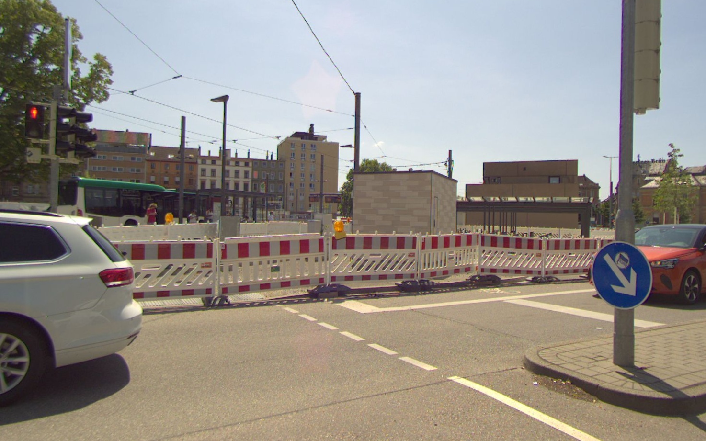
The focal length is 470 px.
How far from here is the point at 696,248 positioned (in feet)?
30.3

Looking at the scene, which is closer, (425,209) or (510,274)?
(510,274)

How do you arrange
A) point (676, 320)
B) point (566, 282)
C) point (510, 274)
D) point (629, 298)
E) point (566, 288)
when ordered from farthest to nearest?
point (510, 274), point (566, 282), point (566, 288), point (676, 320), point (629, 298)

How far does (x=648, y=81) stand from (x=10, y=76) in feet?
166

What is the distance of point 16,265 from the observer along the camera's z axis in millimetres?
3530

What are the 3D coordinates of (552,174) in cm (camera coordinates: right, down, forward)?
(2024, -457, 4878)

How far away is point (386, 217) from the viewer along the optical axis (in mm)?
15505

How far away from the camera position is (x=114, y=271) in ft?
12.7

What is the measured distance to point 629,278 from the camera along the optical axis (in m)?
4.36

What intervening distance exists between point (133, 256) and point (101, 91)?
50967mm

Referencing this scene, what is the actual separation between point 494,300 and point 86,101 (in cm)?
4947

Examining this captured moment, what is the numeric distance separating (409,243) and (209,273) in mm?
5146

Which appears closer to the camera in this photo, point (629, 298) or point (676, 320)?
point (629, 298)

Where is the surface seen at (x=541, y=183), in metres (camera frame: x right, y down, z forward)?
(15.91, -3.03, 40.39)

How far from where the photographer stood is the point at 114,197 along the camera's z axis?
2696cm

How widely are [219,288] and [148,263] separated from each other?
439 cm

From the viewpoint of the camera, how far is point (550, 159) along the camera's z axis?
48.5 meters

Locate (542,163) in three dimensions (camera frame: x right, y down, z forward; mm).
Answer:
(19311, -5557, 48845)

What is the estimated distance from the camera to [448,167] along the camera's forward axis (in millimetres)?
39655

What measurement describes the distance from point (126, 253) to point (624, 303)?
14.7 feet

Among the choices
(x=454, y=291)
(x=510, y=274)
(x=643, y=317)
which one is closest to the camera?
(x=643, y=317)

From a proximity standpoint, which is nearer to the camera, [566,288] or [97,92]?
[566,288]

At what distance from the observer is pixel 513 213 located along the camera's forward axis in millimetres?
41286
